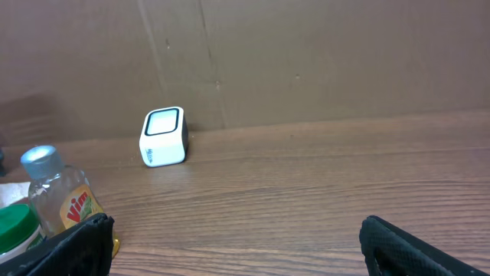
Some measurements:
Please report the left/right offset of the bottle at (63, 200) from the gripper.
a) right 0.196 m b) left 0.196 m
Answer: b) left 0.196 m
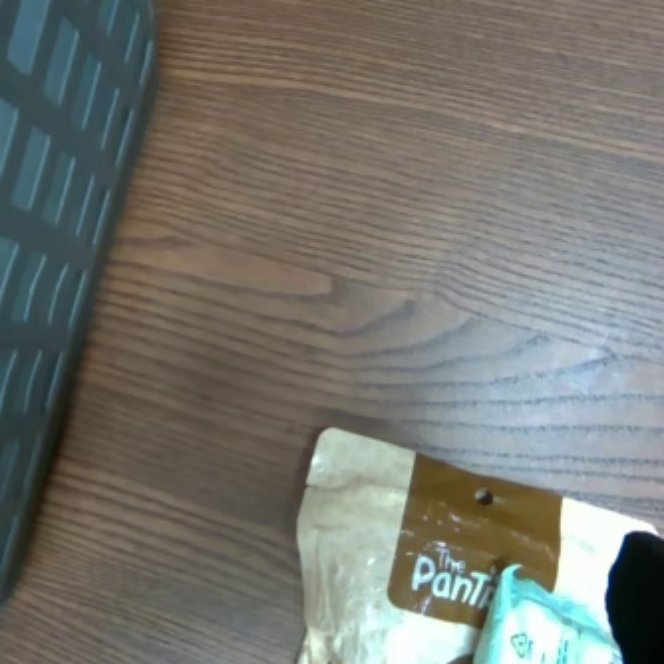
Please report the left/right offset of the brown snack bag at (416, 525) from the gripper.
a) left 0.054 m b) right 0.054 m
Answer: b) right 0.054 m
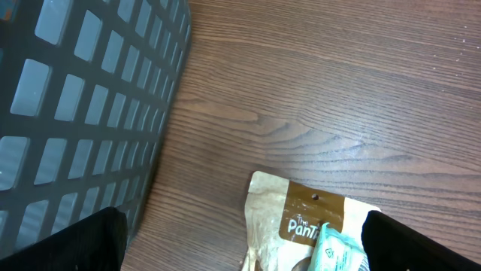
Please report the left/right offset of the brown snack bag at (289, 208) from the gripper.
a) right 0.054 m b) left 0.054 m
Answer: a) right 0.054 m
